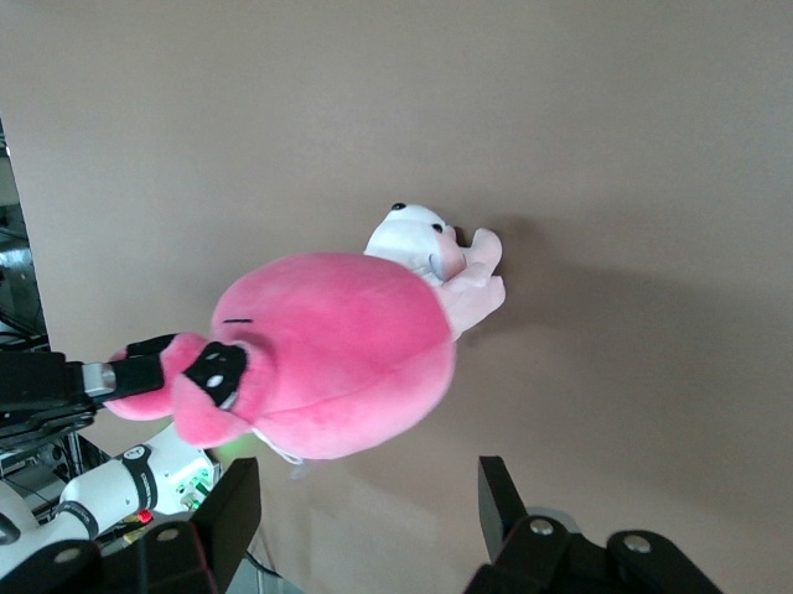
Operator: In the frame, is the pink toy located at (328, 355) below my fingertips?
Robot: No.
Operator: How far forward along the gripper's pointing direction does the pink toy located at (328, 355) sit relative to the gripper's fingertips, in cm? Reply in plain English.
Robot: For the fingertips to be even with the pink toy located at (328, 355), the arm must advance 9.3 cm.
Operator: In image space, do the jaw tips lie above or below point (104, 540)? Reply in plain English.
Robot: In the image, the jaw tips are above point (104, 540).
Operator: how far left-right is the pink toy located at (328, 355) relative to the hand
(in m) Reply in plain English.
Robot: The TCP must translate sideways to align with the pink toy located at (328, 355), by 0.026 m left.
